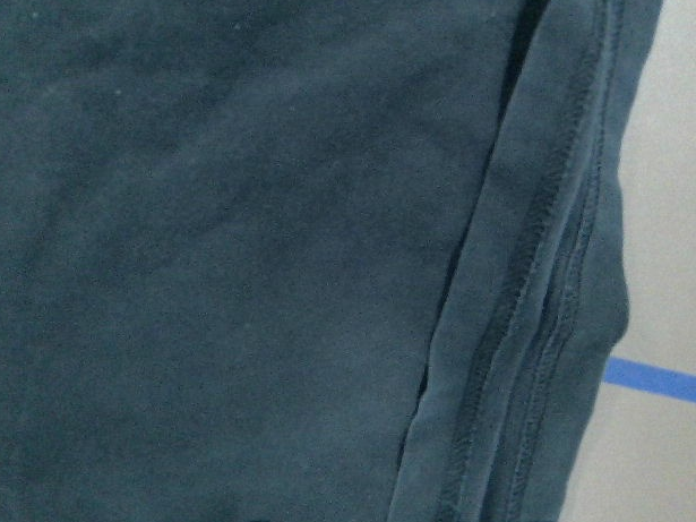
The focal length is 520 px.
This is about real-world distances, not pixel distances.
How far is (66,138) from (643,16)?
185mm

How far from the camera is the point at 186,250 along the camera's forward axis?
16.2cm

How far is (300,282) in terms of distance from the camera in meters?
0.167

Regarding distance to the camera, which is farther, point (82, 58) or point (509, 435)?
point (509, 435)

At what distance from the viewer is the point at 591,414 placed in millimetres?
178

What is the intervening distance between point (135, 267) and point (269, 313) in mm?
43

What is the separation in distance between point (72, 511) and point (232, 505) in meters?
0.049

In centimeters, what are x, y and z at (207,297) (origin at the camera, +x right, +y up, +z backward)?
(-4.4, -1.1, -16.4)

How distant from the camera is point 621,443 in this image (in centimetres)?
19.2

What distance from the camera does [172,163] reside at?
0.159 m

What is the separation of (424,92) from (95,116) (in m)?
0.100

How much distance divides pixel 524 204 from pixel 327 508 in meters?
0.121

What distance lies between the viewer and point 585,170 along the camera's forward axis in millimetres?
162

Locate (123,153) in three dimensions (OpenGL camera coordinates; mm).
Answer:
(-67, 32, -157)

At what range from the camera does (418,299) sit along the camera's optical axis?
0.560ft

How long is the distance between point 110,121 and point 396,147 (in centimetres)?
8.6

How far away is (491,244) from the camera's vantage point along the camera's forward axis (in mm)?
167

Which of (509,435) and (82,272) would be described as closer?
(82,272)

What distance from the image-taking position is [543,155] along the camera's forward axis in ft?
0.533

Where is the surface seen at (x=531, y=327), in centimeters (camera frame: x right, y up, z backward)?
(5.9, -2.1, -16.8)
